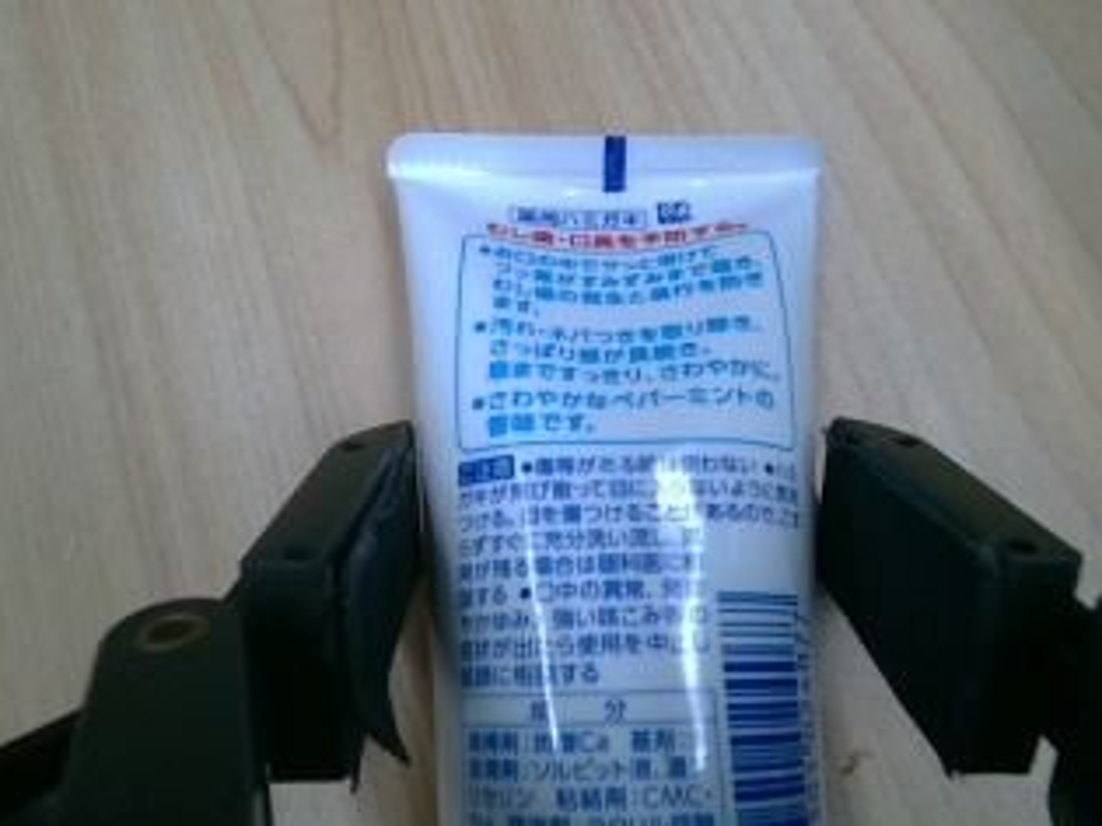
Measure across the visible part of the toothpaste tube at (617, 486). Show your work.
Physical size ≈ 4.1 cm
Endpoints: (425, 486), (813, 486)
Apparent size = 813 - 425 = 388 px
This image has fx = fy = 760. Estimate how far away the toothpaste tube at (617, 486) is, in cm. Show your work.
Distance = focal length * physical size / apparent size = 760 * 4.1 / 388 = 8.0 cm
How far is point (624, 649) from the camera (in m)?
0.08
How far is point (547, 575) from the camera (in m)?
0.08
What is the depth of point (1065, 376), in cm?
11.2
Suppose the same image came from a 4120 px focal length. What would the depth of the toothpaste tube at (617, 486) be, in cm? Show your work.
Distance = focal length * physical size / apparent size = 4120 * 4.1 / 388 = 43.5 cm
